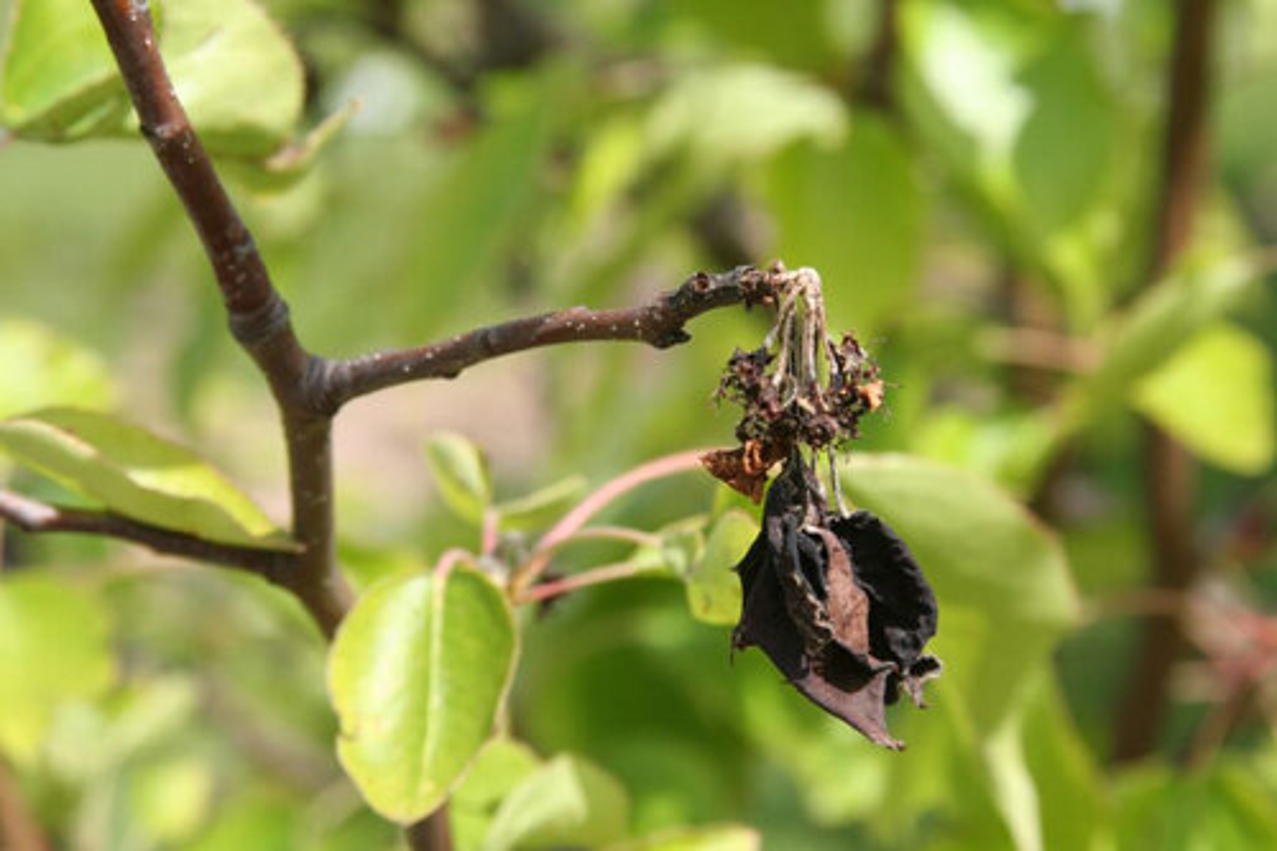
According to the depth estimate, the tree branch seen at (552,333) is 36.7 centimeters from the camera.
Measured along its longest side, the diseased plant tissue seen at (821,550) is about 7.4 centimeters.
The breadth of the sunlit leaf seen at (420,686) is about 3.1 centimeters.
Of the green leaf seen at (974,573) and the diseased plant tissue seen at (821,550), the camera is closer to the diseased plant tissue.
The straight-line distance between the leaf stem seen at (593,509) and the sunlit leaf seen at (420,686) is 5.1 centimeters.
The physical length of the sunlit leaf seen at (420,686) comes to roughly 4.6 centimeters.
